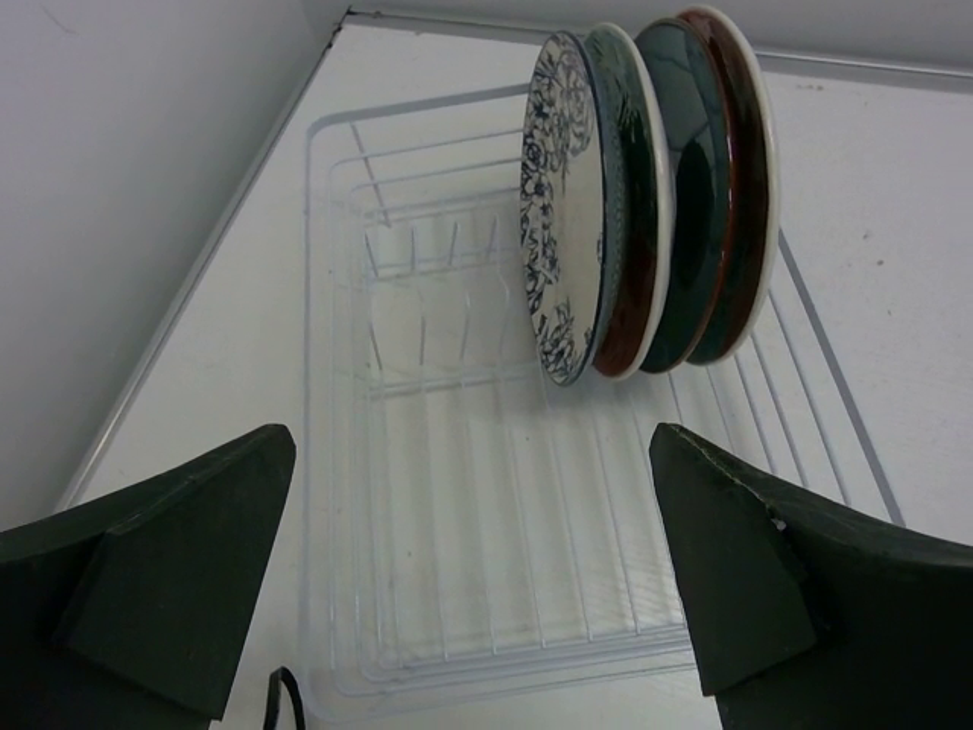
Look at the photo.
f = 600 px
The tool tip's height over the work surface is 28 cm.
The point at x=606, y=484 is 0 cm above the work surface.
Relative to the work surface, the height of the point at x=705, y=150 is 20 cm.
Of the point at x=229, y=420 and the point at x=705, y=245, the point at x=229, y=420 is lower.
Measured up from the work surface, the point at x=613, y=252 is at 18 cm.
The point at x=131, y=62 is 10 cm above the work surface.
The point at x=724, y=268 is 17 cm above the work surface.
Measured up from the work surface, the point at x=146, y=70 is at 8 cm.
